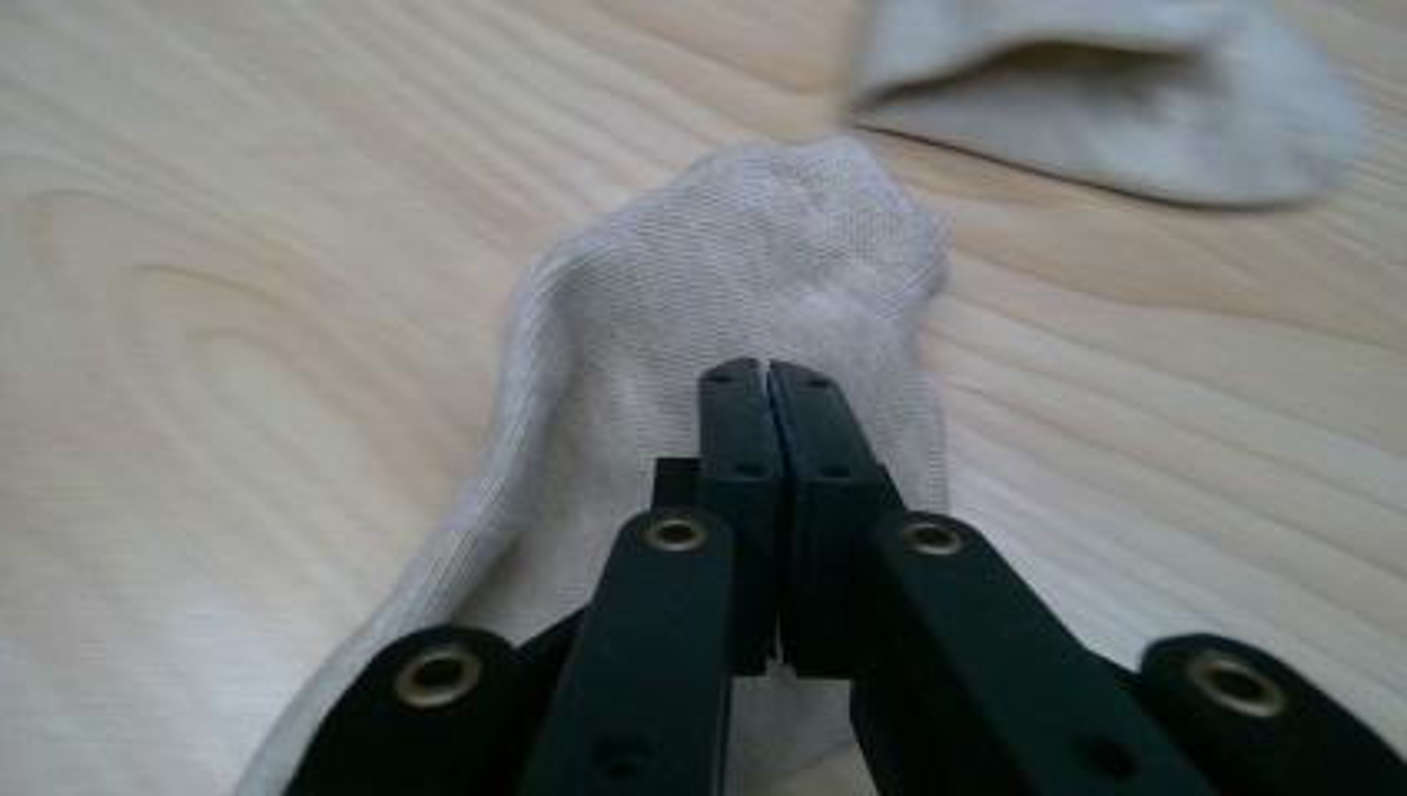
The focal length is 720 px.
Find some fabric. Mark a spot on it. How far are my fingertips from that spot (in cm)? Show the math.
Where the fingertips would meet: at (759, 439), depth ≈ 11.2 cm
Fabric: at (1156, 97), depth ≈ 14.6 cm
Ahead = object depth − fingertip depth = 14.6 − 11.2 = 3.4 cm
Right of the fingertips ≈ 8.4 cm
Down from the fingertips ≈ -6.8 cm
Distance = √(ahead² + right² + down²) = √(3.4² + 8.4² + (-6.8)²) = 11.3 cm
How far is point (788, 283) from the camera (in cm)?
11.4
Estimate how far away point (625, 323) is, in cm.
10.9
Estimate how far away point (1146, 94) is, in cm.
14.6
